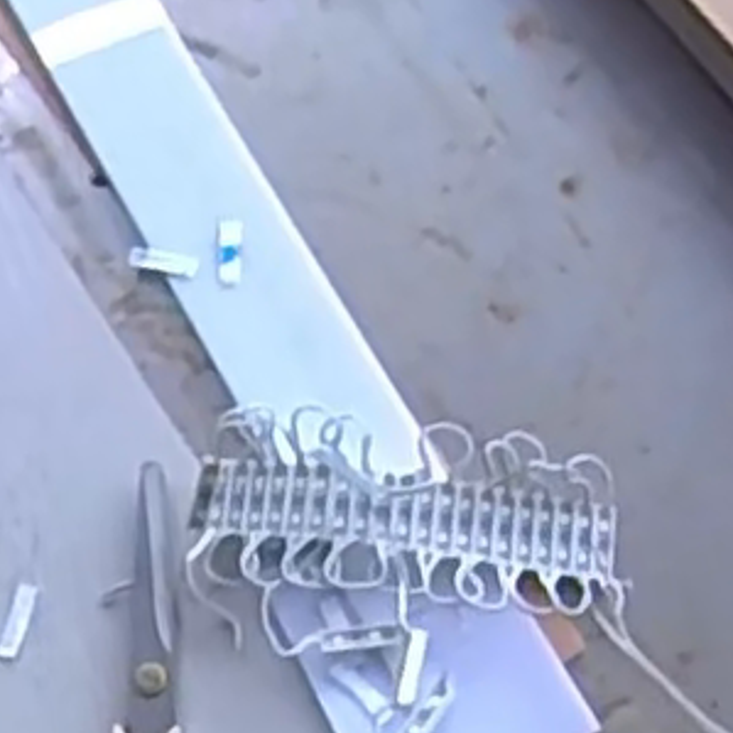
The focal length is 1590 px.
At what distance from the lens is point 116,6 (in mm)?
618

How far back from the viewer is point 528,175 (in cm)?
59.2

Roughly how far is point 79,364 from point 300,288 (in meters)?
0.083

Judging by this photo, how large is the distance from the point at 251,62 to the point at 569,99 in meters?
0.122

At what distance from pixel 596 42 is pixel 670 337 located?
0.124 meters

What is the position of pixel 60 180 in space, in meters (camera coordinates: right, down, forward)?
(-0.114, -0.069, 0.598)

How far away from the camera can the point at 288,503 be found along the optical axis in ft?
1.724

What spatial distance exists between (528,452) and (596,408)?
0.042 metres

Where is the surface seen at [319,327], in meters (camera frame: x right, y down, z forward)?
(-0.016, -0.013, 0.552)

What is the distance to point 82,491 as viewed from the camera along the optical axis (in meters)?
0.542

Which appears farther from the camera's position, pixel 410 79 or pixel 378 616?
pixel 410 79

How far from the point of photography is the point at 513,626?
51.6cm

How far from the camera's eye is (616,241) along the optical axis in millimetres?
582

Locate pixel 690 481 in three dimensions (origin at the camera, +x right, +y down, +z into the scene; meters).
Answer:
(0.111, 0.040, 0.545)

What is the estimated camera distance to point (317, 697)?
0.510m

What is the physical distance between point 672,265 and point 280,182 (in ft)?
0.483

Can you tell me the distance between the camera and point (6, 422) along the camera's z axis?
1.832 ft

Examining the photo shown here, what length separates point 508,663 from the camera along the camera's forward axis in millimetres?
513

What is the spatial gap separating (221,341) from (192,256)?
0.034 m

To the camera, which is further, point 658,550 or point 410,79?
point 410,79
